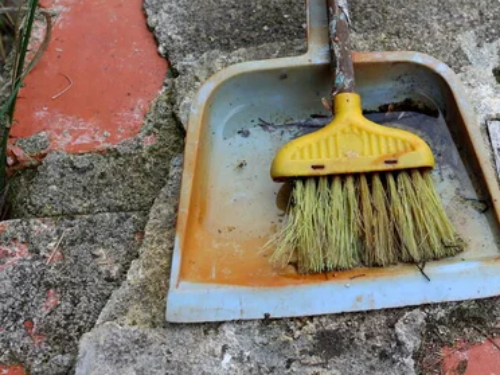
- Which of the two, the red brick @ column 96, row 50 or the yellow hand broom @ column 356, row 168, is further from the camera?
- The red brick is farther.
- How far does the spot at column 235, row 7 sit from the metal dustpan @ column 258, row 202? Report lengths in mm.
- The distance is about 183 mm.
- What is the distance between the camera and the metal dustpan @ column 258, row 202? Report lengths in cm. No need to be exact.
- Depth: 78 cm.
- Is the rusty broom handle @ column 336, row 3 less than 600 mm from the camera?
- No
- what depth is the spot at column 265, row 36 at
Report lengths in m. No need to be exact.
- That's 0.87 m.
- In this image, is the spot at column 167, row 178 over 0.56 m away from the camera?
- Yes
